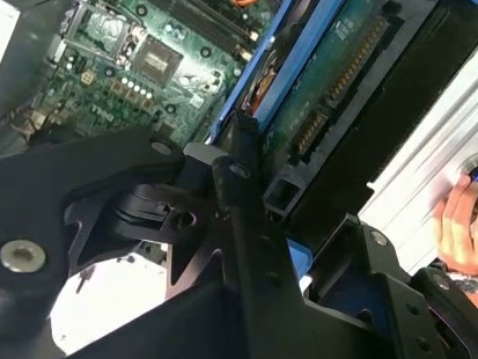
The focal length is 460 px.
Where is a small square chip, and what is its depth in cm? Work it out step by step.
Pixel: (156, 60)
Edge pixels: (139, 49), (173, 72)
Size in pixels = √((173 - 139)² + (72 - 49)²) = 41 px
Real size ≈ 4.2 cm
Distance = focal length · real size / size in pixels = 460 · 4.2 / 41 = 47.1 cm
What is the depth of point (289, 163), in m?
0.123
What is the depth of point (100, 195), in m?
0.093
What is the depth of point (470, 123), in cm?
54.1
